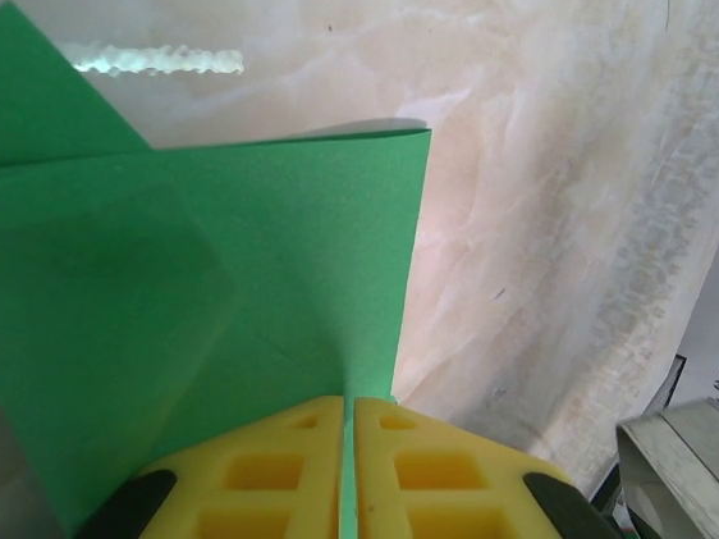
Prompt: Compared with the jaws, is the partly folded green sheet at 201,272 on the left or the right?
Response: Left

